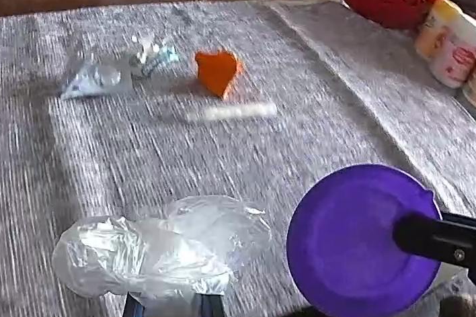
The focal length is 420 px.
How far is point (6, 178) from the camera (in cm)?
27.6
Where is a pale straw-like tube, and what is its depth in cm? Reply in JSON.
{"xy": [232, 111], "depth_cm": 36.0}
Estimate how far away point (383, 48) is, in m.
0.520
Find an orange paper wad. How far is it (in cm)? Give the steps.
Location: (218, 73)
Endpoints: (194, 57), (233, 81)
Apparent size = sqrt((233 - 194)^2 + (81 - 57)^2) = 46 px
Physical size: about 4.1 cm
Depth = focal length * physical size / apparent size = 420 * 4.1 / 46 = 37.4 cm
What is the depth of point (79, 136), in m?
0.311
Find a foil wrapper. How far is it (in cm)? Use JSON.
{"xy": [97, 80], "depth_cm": 34.0}
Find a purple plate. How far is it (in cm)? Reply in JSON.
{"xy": [353, 244], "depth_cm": 18.0}
